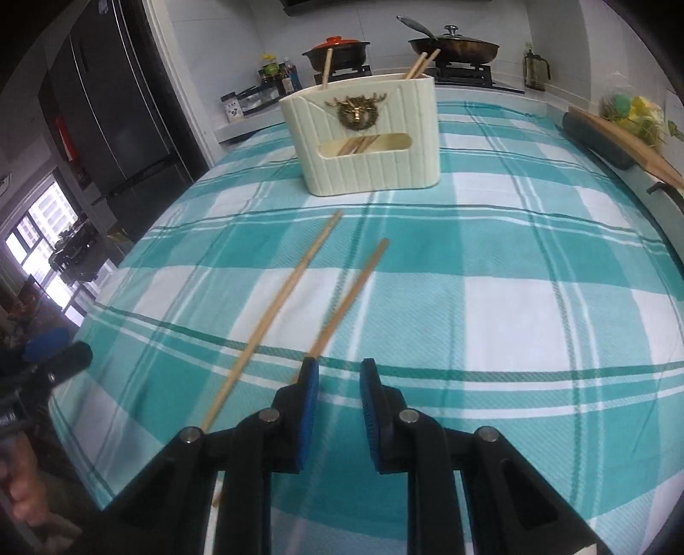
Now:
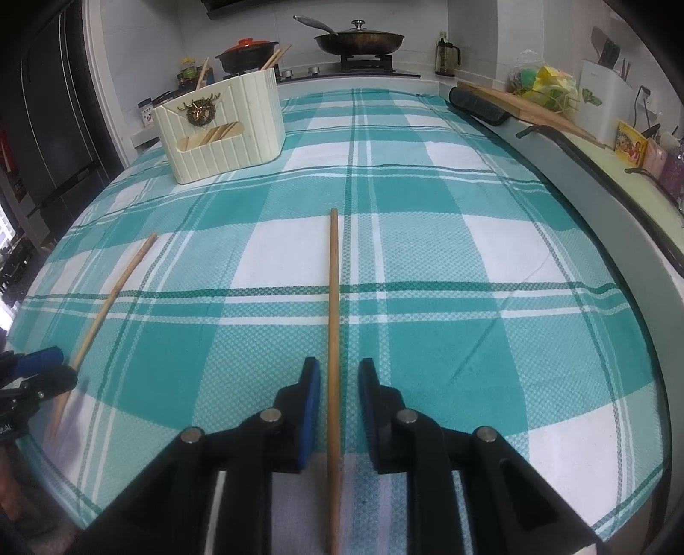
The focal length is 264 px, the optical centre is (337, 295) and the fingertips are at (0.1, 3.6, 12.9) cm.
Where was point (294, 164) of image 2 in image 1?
[466, 197]
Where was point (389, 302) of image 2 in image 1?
[603, 388]
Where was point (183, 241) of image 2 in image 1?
[365, 286]
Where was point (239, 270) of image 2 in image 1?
[468, 344]
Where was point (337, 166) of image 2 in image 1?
[516, 209]
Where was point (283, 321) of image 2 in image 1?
[532, 413]
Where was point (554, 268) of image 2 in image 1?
[681, 346]
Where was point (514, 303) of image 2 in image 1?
[663, 383]
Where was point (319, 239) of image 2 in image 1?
[542, 313]
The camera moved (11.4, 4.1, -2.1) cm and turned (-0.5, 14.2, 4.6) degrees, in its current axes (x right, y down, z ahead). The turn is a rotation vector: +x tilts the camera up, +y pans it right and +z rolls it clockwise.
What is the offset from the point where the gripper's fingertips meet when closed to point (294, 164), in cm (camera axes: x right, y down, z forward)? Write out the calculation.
In image 1: (466, 197)
Lens distortion: too large to triangulate
Depth by eye ≈ 27.8 cm
Right of the camera ≈ -5.0 cm
Down from the camera ≈ -15.3 cm
Offset = (right, down, depth) − fingertips = (-5.0, -15.3, 27.8) − (0.1, 3.6, 12.9) = (-5.1, -18.9, 14.9) cm
Would closing now pinch that exact spot? no
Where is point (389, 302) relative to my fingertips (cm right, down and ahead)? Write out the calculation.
In image 1: (603, 388)
Lens distortion: too large to triangulate
Depth by eye ≈ 15.0 cm
Right of the camera = (x − centre x) × depth / focal length = (389 − 337) × 15.0 / 264 = 3.0 cm
Down from the camera = (y − centre y) × depth / focal length = (302 − 295) × 15.0 / 264 = 0.4 cm
Offset = (right, down, depth) − fingertips = (3.0, 0.4, 15.0) − (0.1, 3.6, 12.9) = (2.9, -3.2, 2.1) cm
Would closing now pinch that exact spot? no
